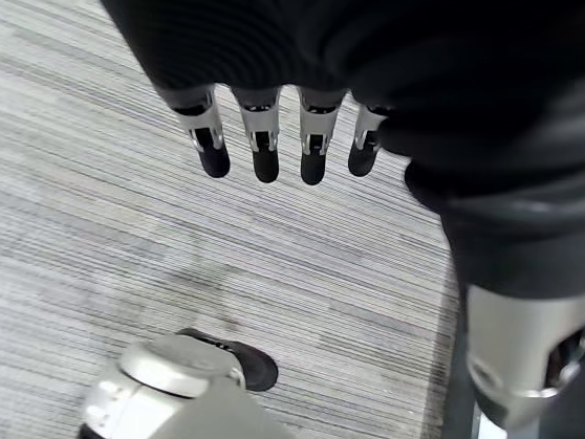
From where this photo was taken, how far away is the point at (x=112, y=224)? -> ~580 mm.
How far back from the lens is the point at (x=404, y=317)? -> ~628 mm.
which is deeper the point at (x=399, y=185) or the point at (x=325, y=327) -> The point at (x=399, y=185).
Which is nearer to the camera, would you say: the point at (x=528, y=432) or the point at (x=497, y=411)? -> The point at (x=497, y=411).
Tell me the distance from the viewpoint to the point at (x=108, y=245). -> ~569 mm.
